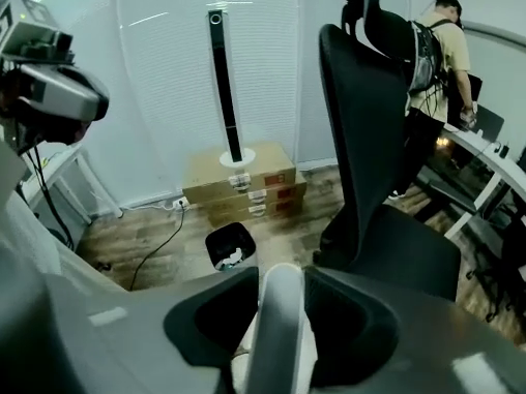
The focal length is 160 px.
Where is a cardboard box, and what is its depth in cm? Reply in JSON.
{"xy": [209, 180], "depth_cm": 86.6}
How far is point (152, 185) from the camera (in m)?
1.145
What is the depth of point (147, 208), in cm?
118.2
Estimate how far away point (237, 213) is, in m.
1.067
